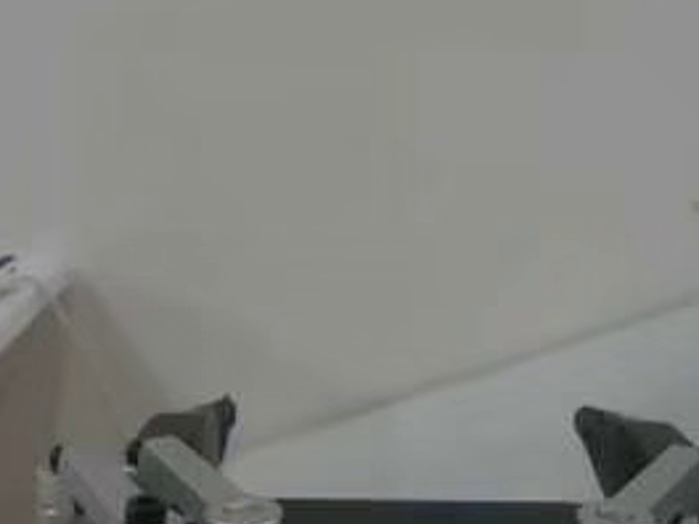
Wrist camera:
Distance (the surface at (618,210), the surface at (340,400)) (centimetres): 27.5
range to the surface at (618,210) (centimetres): 68.0
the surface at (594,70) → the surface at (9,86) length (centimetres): 44.9
